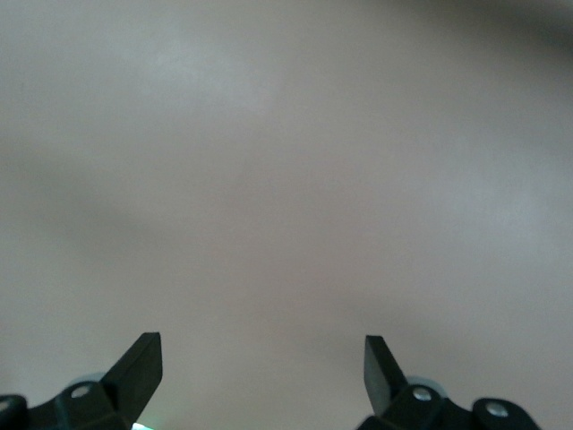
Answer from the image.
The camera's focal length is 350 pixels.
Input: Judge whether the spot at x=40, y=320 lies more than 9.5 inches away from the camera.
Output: Yes
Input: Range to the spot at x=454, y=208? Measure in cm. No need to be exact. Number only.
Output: 54
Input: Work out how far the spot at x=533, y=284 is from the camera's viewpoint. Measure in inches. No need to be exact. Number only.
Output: 21
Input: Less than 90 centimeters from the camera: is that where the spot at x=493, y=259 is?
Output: Yes
